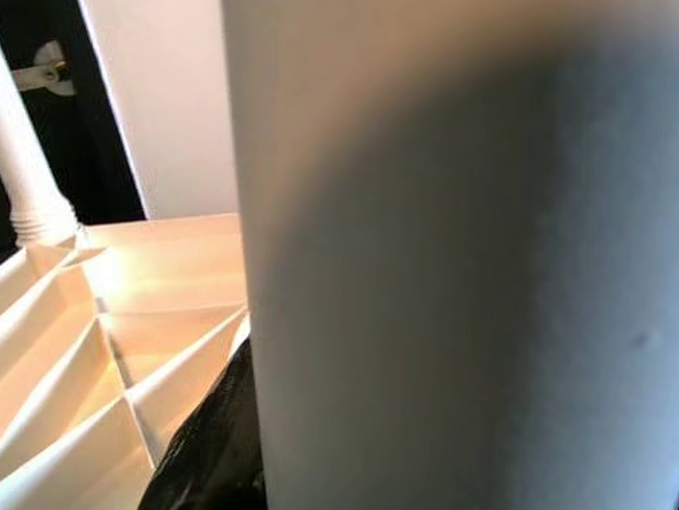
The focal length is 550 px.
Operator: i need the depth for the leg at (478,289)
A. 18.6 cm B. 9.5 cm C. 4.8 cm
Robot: C.
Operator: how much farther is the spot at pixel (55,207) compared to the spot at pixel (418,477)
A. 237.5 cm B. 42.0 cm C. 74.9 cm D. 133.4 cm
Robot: B.
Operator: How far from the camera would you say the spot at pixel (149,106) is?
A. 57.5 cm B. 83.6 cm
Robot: A.
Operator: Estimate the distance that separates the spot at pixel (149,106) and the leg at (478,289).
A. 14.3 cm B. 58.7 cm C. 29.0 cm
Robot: B.
